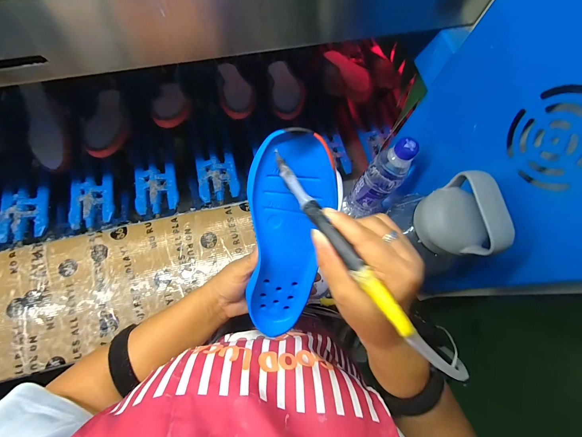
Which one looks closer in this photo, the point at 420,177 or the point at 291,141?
the point at 291,141

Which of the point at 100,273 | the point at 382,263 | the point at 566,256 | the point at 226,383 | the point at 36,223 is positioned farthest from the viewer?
the point at 36,223

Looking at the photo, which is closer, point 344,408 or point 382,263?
point 382,263

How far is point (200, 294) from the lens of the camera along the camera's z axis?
0.325m

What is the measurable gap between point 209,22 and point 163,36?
0.108 meters

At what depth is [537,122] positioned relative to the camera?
0.252m

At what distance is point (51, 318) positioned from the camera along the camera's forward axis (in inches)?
18.95

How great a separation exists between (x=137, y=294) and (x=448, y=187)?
552mm

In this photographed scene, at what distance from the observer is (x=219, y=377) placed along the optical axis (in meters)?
0.220

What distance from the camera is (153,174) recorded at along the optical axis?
0.620 m

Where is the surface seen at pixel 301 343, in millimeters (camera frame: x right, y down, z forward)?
(11, 131, 272)

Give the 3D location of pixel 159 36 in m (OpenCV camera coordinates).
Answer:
(-0.277, -0.383, 0.546)

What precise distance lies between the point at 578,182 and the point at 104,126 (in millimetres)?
740

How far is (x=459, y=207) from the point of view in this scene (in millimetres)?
285

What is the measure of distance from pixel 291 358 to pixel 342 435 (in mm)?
71

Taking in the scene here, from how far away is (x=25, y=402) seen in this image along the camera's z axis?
0.220m

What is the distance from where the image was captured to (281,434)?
19.0cm

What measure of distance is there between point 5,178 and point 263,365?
0.783 meters

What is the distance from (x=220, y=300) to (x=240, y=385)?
4.80 inches

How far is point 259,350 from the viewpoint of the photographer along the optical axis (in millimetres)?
253

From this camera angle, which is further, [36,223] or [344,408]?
[36,223]

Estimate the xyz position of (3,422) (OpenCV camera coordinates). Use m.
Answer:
(-0.222, 0.158, 0.201)

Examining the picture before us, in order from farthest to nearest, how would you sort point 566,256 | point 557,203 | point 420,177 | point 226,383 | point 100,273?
point 100,273, point 420,177, point 557,203, point 566,256, point 226,383
